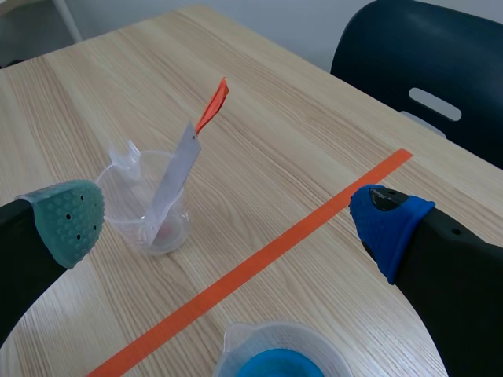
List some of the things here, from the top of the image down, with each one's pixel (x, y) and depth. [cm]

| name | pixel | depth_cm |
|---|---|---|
| dark blue chair | [390, 48] | 59.2 |
| clear plastic cup | [129, 185] | 34.0 |
| orange tape strip | [159, 334] | 29.7 |
| clear plastic cup | [272, 349] | 21.6 |

